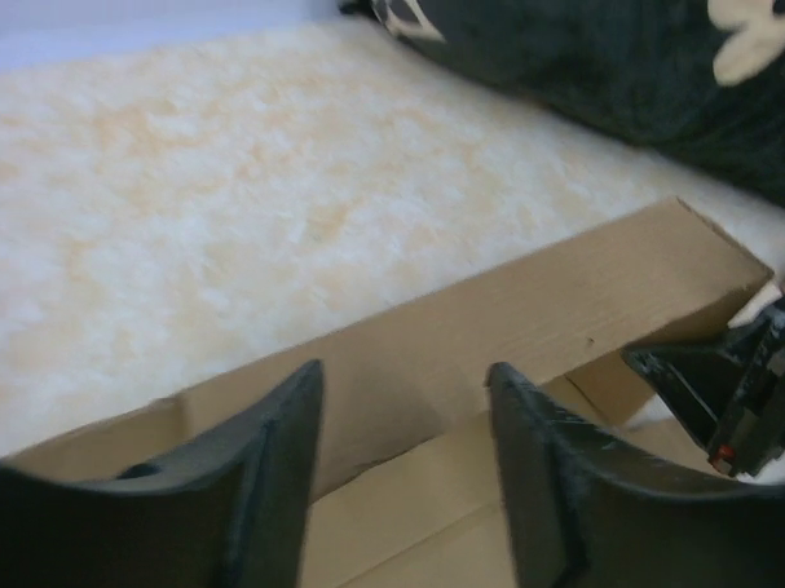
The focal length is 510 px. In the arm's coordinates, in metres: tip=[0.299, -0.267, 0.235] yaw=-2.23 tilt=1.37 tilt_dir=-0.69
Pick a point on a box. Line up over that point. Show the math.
Box: at (409, 536)
Going straight down, the gripper lands at: (398, 414)
Offset right in the picture ≈ 0.026 m
Offset up in the picture ≈ -0.028 m
Picture right, in the arm's axes = (cos(yaw), sin(yaw)) = (cos(-2.23), sin(-2.23)) = (-0.612, -0.790)
Picture up, in the arm's axes = (-sin(yaw), cos(yaw)) = (0.790, -0.612)
Move = offset right × picture right + offset up × picture up = 0.026 × (-0.612, -0.790) + (-0.028) × (0.790, -0.612) = (-0.038, -0.003) m
Goal = tip + move = (0.299, -0.267) + (-0.038, -0.003) = (0.261, -0.270) m
Length of the move = √((-0.038)² + (-0.003)²) = 0.038 m
Lined up to begin with (within 0.02 m)? 0.038 ≥ 0.02, so no
